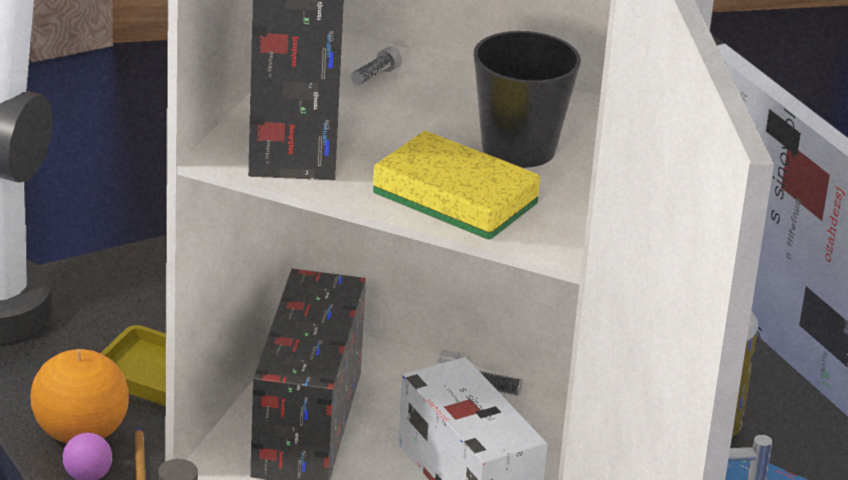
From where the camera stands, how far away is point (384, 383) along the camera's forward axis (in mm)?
2218

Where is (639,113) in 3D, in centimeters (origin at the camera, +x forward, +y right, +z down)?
(165.8, 13.9, -8.2)

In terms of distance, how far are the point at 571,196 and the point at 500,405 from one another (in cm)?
22.7

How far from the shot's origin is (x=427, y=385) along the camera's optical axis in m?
2.094

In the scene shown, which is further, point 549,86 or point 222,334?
point 222,334

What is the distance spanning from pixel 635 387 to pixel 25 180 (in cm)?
69.9

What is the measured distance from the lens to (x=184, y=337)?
2.038 m

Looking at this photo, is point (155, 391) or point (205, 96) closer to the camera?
point (205, 96)

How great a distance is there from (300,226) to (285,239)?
0.102ft

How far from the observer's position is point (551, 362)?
2214 millimetres

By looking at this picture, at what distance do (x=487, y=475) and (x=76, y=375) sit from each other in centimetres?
34.9

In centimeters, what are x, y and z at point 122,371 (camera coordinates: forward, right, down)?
(221.7, -26.0, 11.4)

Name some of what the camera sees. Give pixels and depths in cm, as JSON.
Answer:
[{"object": "box", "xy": [307, 377], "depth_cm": 204.7}, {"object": "cup", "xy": [523, 94], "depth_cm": 191.5}]

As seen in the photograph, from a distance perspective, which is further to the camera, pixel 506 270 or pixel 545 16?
pixel 506 270

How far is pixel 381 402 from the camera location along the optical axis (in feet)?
7.199

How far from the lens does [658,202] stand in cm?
161.3

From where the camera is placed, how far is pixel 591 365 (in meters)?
1.823

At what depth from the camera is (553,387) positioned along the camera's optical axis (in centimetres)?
222.7
